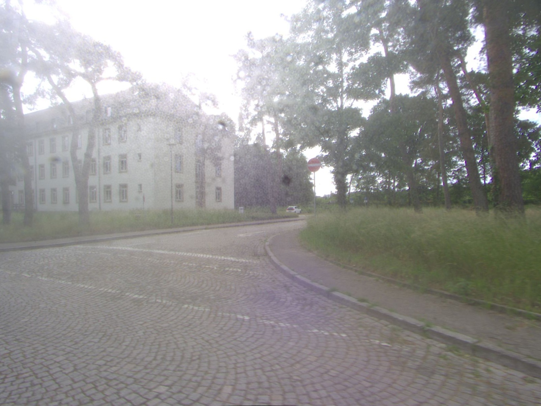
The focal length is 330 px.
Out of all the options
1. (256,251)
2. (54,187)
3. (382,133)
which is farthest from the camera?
(54,187)

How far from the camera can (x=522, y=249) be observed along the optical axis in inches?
223

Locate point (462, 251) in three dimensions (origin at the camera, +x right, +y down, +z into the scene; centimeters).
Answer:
(332, 81, 585)

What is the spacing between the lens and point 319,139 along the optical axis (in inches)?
700

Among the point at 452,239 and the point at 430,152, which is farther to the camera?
the point at 430,152

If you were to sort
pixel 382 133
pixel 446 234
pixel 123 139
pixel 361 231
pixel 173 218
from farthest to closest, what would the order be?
pixel 123 139, pixel 173 218, pixel 382 133, pixel 361 231, pixel 446 234

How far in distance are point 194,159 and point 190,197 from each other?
492 centimetres

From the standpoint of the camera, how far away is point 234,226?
25.2m

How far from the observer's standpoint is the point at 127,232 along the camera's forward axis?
1818cm

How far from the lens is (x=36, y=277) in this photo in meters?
6.94

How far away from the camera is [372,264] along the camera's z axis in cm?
734

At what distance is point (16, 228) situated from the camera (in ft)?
59.8

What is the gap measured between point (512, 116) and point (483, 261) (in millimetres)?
5583

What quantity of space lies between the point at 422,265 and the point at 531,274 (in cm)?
168

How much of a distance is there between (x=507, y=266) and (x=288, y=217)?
34.1m

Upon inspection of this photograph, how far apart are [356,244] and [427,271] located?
8.35ft

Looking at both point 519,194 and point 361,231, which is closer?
point 361,231

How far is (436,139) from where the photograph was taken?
4496 centimetres

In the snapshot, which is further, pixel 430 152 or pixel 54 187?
pixel 54 187

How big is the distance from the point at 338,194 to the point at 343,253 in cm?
1077

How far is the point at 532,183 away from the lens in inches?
3212

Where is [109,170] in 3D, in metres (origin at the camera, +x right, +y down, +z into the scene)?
(-20.63, -4.06, 41.77)

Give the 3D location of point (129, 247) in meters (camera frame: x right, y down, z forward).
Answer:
(-5.34, 1.61, 12.36)
